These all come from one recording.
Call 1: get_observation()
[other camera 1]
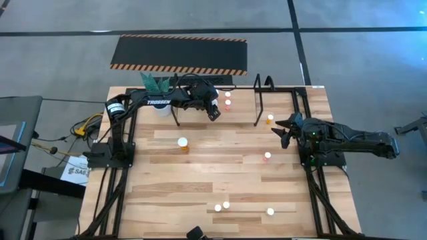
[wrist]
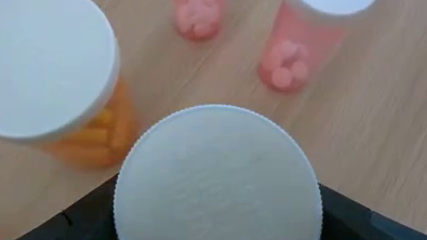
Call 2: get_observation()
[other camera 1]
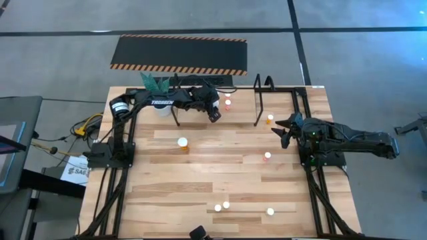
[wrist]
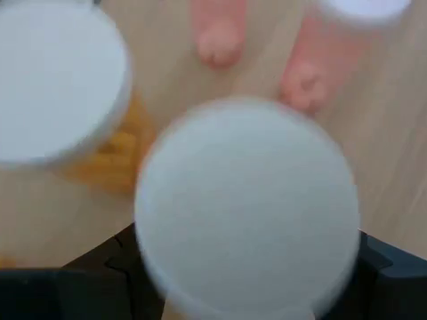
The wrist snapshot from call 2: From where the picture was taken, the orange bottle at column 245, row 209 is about 6.2cm away.
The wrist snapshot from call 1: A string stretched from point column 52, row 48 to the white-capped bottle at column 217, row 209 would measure 5.8cm.
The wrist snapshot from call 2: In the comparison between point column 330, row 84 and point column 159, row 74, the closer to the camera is point column 330, row 84.
